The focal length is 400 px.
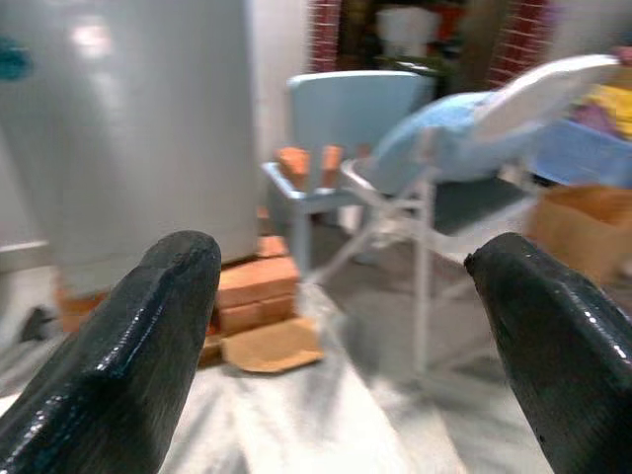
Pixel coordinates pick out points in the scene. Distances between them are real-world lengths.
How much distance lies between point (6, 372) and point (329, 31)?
4.264 feet

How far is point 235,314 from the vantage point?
1.010 m

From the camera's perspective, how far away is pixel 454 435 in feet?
2.925

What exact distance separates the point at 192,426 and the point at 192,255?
37.49 inches

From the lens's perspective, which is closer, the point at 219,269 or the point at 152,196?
the point at 219,269

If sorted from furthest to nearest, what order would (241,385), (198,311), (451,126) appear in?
1. (241,385)
2. (451,126)
3. (198,311)

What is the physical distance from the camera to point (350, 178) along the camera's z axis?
102.0 centimetres

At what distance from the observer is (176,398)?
7.7cm

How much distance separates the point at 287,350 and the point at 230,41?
28.61 inches

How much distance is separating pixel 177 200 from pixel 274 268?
0.301m

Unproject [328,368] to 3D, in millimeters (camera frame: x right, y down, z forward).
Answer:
(37, 357, 1023)

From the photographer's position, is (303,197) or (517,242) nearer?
(517,242)

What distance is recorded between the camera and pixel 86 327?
6.2cm

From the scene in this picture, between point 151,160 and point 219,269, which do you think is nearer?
point 219,269

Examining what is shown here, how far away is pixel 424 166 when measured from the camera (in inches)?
30.83

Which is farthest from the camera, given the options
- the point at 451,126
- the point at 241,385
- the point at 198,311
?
the point at 241,385

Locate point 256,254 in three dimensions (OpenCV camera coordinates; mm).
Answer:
(-153, 62, 1052)

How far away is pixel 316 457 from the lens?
846 mm

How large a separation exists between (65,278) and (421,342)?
835 millimetres

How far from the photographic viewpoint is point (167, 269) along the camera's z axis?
0.245 feet

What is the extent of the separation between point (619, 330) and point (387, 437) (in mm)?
945

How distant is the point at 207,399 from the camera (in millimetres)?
942

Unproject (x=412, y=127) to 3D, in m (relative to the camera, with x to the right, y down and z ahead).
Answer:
(0.188, -0.197, 0.758)
